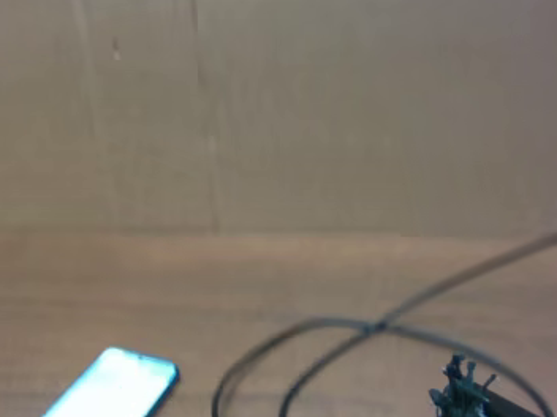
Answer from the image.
The z-distance from the camera to the point at x=553, y=397 is 390mm.
The z-distance from the camera to the point at x=113, y=343 is 452mm.
The z-distance from the camera to the point at x=545, y=378 is 406mm.
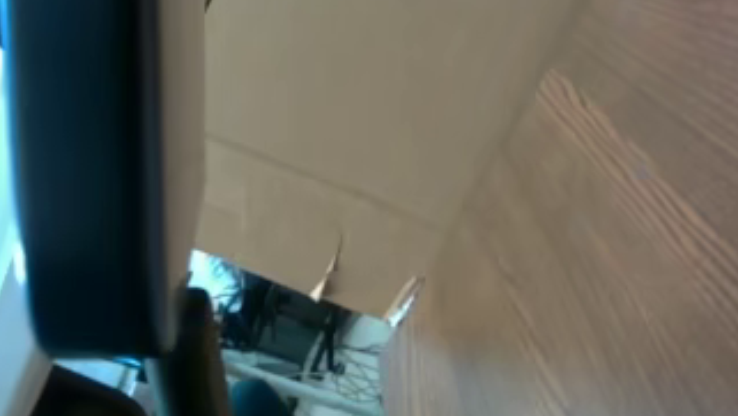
The z-distance from the camera to the point at x=592, y=44 is 755mm.
The z-distance from the camera to the point at x=217, y=111 is 865mm.
The z-distance from the camera to the point at x=539, y=196 is 740mm.
